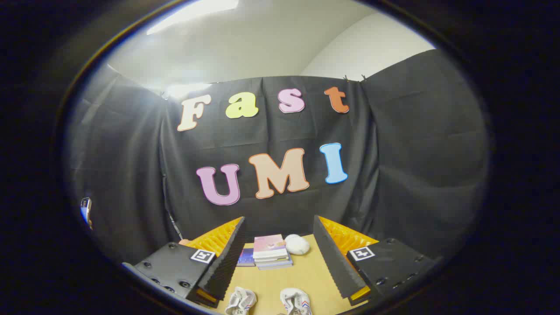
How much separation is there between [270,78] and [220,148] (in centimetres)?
78.1

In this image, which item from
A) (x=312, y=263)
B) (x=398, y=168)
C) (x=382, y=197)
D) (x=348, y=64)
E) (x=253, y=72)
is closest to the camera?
(x=312, y=263)

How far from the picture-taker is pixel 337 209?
95.7 cm

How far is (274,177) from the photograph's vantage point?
930 millimetres

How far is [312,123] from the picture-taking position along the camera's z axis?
1009 millimetres

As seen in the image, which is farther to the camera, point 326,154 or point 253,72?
point 253,72

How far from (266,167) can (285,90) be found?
0.711 metres

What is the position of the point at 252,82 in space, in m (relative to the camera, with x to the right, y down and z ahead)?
(-0.255, -0.756, 0.987)

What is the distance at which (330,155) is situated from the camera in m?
1.001

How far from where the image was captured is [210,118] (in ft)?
2.990

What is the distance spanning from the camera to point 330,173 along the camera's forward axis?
98.8cm

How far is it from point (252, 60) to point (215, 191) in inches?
99.49

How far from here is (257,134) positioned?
0.945 m

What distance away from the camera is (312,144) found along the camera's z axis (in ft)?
3.254

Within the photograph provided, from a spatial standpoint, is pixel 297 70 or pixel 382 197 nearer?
pixel 382 197

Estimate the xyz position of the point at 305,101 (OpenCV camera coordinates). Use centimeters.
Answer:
(16.8, -55.8, 102.4)

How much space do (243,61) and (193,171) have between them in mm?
2328
